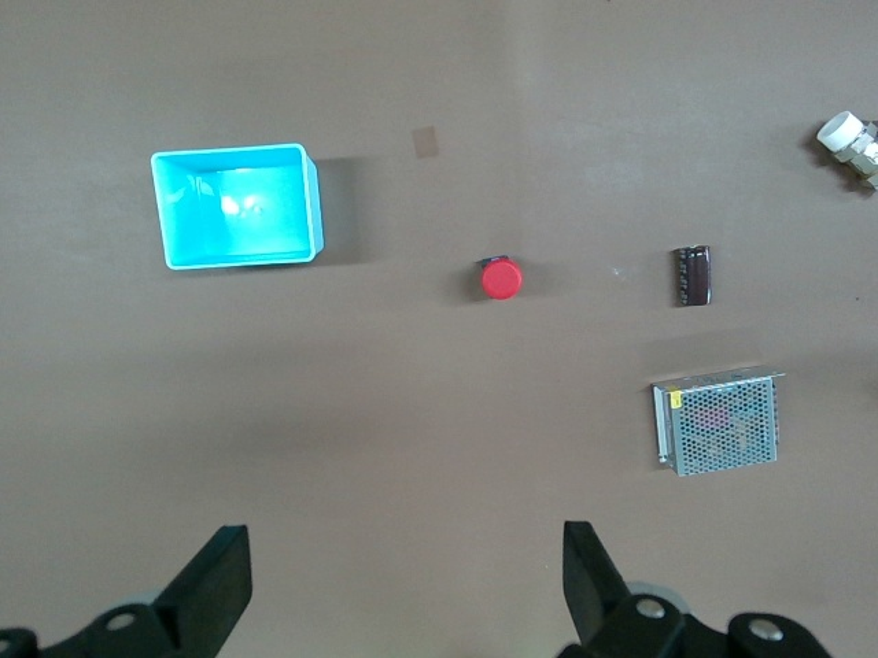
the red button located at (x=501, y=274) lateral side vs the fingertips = right
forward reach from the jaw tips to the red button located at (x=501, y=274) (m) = 0.353
